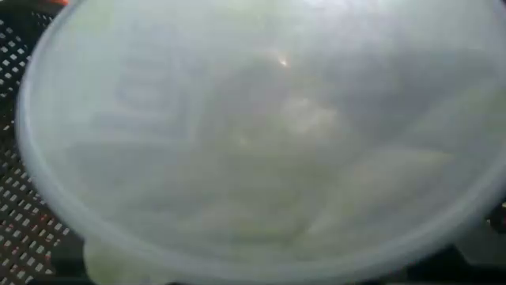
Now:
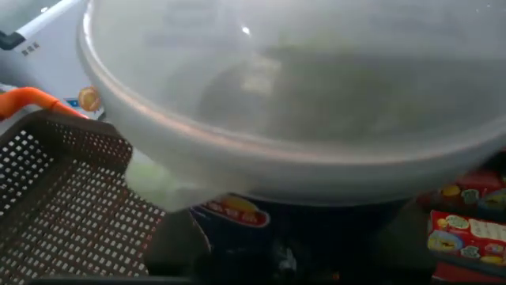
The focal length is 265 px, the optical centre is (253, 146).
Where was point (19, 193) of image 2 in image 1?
out of view
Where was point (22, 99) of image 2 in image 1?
out of view
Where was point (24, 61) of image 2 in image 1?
out of view
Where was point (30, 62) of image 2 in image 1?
out of view
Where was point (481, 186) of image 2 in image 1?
out of view
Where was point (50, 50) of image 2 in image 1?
out of view
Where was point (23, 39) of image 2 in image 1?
out of view
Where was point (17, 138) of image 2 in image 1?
out of view
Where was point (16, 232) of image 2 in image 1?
out of view
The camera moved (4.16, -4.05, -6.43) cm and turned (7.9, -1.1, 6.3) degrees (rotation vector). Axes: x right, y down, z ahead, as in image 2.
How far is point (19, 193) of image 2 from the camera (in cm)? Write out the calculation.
In image 1: out of view, so can't triangulate
Depth ≈ 36.5 cm
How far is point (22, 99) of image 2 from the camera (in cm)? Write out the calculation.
In image 1: out of view, so can't triangulate
Depth ≈ 36.2 cm
